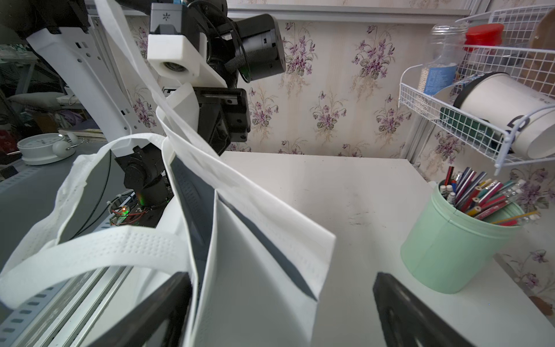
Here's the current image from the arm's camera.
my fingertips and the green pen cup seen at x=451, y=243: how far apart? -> Around 32.6 cm to the green pen cup seen at x=451, y=243.
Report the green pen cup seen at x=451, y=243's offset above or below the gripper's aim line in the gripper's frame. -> The TCP, moving up or down in the gripper's frame to center on the green pen cup seen at x=451, y=243, needs to go 13.1 cm down.
